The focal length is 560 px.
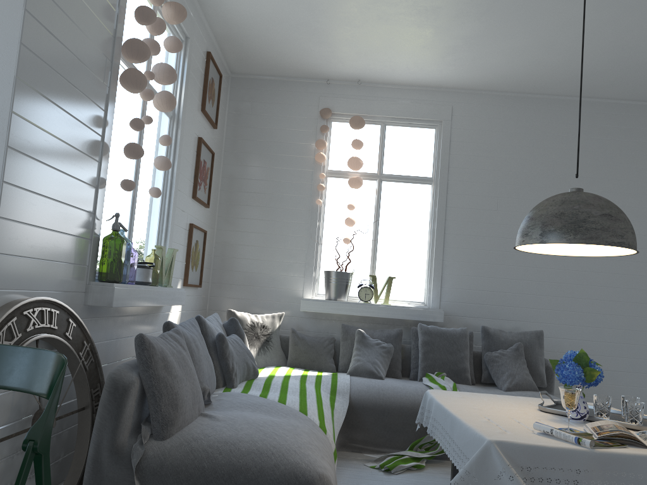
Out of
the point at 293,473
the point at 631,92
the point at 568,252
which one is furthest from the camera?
the point at 631,92

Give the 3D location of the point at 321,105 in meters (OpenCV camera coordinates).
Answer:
(-0.02, -1.65, 6.28)

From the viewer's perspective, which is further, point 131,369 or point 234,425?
point 234,425

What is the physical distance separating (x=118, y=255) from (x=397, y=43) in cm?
466

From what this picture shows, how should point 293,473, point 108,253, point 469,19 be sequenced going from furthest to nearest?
point 108,253
point 469,19
point 293,473

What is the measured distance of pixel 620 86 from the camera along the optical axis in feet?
19.2

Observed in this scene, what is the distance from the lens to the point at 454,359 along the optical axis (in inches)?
211

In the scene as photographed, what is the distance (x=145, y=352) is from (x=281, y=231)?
361 centimetres

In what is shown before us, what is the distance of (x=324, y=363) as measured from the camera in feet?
18.1

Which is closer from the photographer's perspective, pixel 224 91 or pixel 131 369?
pixel 131 369

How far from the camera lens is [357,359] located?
5.28m

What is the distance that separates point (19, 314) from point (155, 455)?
2.82 ft

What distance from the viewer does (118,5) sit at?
3.27 metres

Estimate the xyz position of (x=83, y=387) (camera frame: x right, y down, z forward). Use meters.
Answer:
(-1.24, 0.69, 2.88)

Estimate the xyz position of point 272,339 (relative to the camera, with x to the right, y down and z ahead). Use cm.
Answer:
(-51, 86, 557)

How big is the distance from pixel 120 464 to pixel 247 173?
4155 mm

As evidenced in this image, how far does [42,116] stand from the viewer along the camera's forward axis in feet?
8.40

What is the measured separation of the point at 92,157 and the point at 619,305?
214 inches

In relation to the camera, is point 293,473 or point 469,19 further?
point 469,19

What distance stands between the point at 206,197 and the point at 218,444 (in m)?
3.39

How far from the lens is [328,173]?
20.6 ft

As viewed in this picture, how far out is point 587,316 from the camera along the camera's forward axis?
19.7ft

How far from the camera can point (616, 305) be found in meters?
6.02
